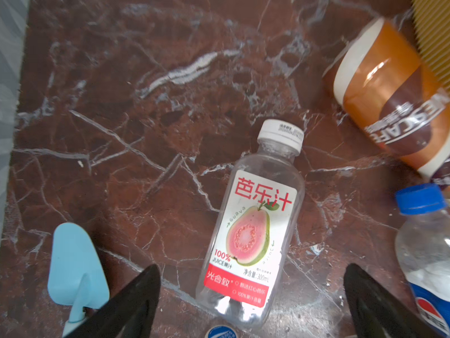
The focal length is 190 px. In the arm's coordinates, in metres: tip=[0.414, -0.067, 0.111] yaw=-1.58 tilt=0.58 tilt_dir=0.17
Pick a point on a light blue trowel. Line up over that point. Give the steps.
Light blue trowel: pixel (77, 271)
Going straight down, the gripper lands at: (259, 245)
Gap right in the image ≈ -0.200 m
Gap up in the image ≈ -0.040 m
Image right, in the arm's axes = (cos(yaw), sin(yaw)) = (cos(-1.58), sin(-1.58)) = (-0.009, -1.000)
Image up, in the arm's axes = (-sin(yaw), cos(yaw)) = (1.000, -0.009)
Move = gap right * image right + gap up * image up = -0.200 * (-0.009, -1.000) + (-0.040) * (1.000, -0.009) = (-0.038, 0.200) m
Goal = tip + move = (0.414, -0.067) + (-0.038, 0.200) = (0.376, 0.133) m
Length of the move = sqrt((-0.038)^2 + 0.200^2) = 0.204 m
Lined up before moving (within 0.02 m)? 0.204 >= 0.02, so no
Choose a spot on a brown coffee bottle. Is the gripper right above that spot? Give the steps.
Brown coffee bottle: pixel (398, 108)
Going straight down, the gripper lands at: (259, 245)
Gap right in the image ≈ 0.103 m
Gap up in the image ≈ 0.094 m
Image right, in the arm's axes = (cos(yaw), sin(yaw)) = (cos(-1.58), sin(-1.58)) = (-0.009, -1.000)
Image up, in the arm's axes = (-sin(yaw), cos(yaw)) = (1.000, -0.009)
Move = gap right * image right + gap up * image up = 0.103 * (-0.009, -1.000) + 0.094 * (1.000, -0.009) = (0.093, -0.104) m
Goal = tip + move = (0.414, -0.067) + (0.093, -0.104) = (0.507, -0.171) m
Length of the move = sqrt(0.093^2 + (-0.104)^2) = 0.140 m
Lined up (within 0.02 m)? 0.140 >= 0.02, so no
